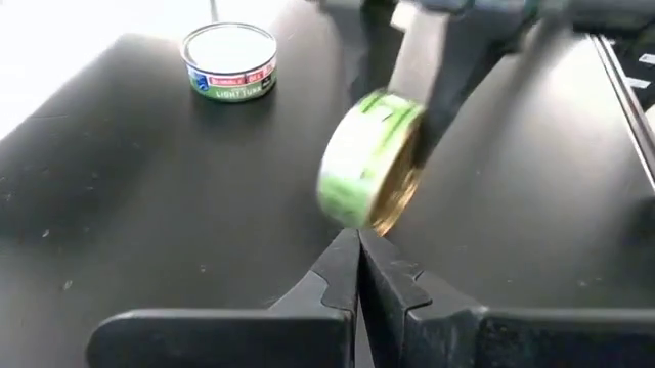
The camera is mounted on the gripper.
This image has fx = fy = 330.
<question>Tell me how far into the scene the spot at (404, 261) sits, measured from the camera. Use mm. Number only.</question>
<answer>79</answer>
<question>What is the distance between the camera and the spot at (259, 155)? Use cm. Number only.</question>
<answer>26.6</answer>
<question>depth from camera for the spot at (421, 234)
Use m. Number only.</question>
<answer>0.233</answer>
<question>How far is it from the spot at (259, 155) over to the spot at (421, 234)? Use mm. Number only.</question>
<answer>138</answer>
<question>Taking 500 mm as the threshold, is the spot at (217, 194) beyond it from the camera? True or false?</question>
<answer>False</answer>
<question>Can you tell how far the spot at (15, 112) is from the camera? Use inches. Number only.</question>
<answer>10.9</answer>
